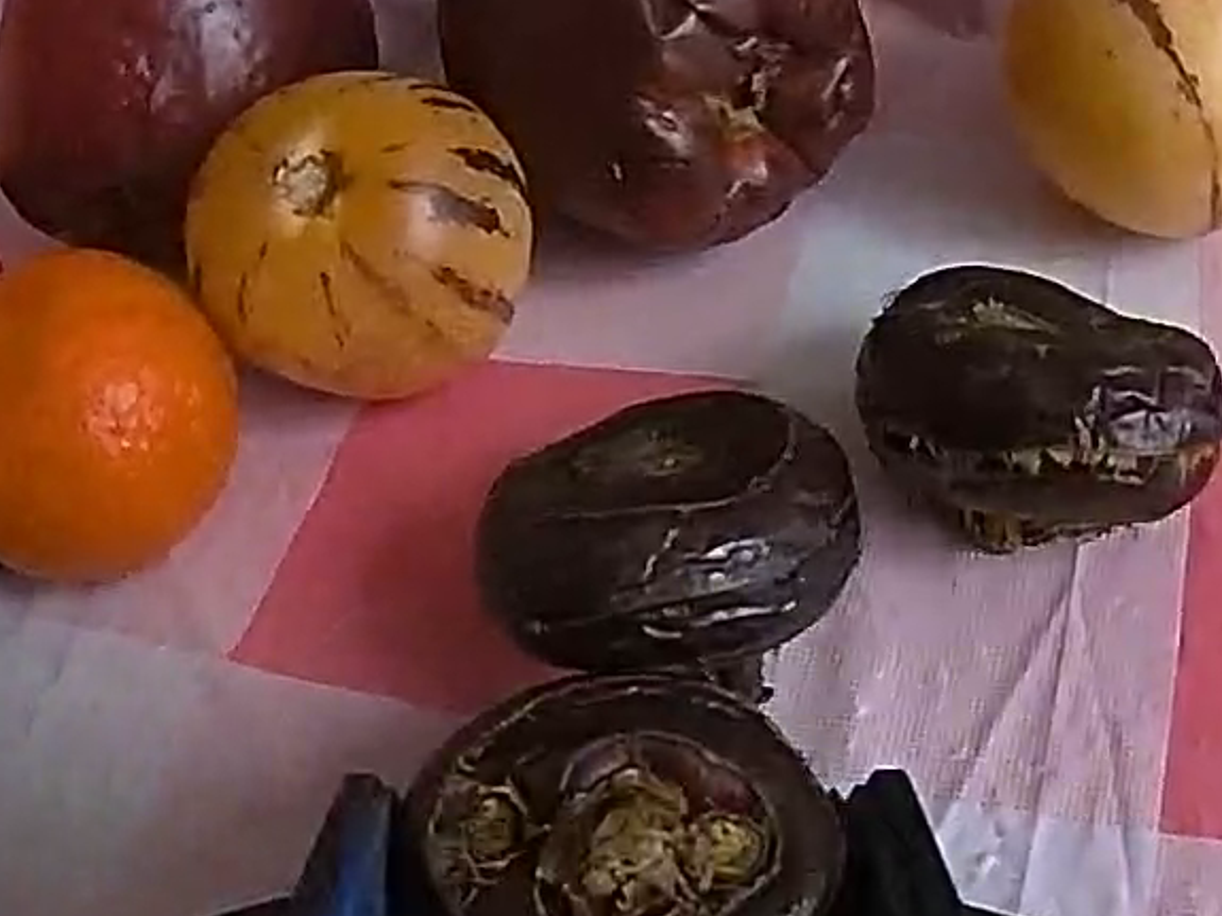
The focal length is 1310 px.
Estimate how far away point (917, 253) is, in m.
0.182
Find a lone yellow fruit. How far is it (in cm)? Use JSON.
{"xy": [1163, 69], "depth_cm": 14.5}
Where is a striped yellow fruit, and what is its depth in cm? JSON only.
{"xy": [353, 230], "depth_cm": 15.6}
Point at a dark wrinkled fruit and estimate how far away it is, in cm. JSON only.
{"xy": [628, 878], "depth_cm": 10.5}
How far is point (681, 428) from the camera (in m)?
0.136
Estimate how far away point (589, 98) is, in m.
0.162
